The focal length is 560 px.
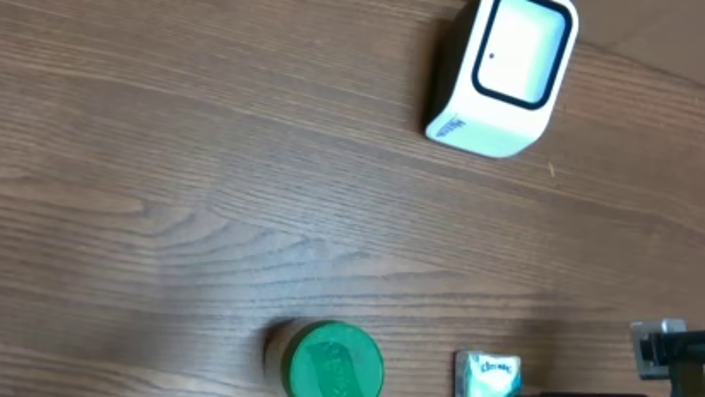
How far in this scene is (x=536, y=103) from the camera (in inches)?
18.64

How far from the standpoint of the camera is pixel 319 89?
485 mm

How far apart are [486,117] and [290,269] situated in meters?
0.201

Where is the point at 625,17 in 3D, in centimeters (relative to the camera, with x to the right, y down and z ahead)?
(25.1, -16.6, 54.6)

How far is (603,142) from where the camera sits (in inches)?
22.86

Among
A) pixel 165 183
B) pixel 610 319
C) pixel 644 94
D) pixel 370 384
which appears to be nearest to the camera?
pixel 370 384

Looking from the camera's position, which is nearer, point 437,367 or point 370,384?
point 370,384

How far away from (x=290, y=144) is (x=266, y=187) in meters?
0.042

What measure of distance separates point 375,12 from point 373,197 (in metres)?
0.170

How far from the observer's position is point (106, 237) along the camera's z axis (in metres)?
0.404

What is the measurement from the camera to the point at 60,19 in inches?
16.60

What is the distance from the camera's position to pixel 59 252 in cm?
39.0

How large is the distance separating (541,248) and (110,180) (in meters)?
0.386

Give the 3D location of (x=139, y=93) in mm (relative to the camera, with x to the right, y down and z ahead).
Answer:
(-168, -83, 432)

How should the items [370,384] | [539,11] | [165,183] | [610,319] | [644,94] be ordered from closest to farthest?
[370,384]
[165,183]
[539,11]
[610,319]
[644,94]

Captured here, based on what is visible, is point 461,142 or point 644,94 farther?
point 644,94

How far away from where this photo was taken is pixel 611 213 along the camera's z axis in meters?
0.569

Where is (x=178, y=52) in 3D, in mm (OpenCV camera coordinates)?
(-141, -118, 449)

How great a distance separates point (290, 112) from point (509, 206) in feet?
0.723

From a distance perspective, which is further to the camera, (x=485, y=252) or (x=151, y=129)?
(x=485, y=252)

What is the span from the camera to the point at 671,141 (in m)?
0.612

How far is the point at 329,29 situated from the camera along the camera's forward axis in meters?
0.499

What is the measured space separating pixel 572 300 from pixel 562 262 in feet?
0.120
